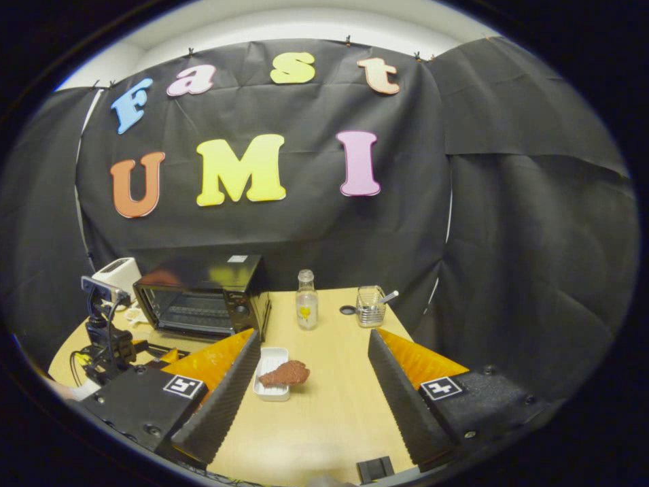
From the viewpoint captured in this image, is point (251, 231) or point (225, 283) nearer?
point (225, 283)

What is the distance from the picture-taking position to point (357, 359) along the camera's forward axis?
44.0cm

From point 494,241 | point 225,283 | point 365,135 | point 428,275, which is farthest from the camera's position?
point 428,275

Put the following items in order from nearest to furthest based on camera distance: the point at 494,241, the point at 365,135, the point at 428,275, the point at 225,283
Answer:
the point at 225,283
the point at 494,241
the point at 365,135
the point at 428,275

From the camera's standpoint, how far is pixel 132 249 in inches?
28.24

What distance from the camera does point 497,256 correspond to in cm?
61.9

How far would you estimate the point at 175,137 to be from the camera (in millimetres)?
642

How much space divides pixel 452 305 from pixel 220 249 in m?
1.043

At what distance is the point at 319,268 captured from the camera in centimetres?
87.8

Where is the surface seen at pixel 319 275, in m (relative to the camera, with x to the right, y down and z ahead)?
(-0.021, 0.146, 0.884)

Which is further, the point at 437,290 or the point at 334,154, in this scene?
the point at 437,290

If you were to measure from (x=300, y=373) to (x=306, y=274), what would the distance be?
27.1 cm

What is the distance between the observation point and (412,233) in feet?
2.916

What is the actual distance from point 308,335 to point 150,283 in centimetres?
45.1

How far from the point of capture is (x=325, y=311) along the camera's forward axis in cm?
64.5

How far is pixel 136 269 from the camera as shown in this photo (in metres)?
0.659

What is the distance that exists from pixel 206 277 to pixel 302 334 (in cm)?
30.2

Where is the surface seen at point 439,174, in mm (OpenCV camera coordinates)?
(518, -352, 841)

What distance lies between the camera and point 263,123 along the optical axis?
0.723 meters

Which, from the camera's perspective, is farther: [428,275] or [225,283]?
[428,275]

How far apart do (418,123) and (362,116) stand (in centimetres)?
26.5

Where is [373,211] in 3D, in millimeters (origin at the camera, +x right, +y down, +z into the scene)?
(196, -146, 851)

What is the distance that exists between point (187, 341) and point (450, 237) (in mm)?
1090
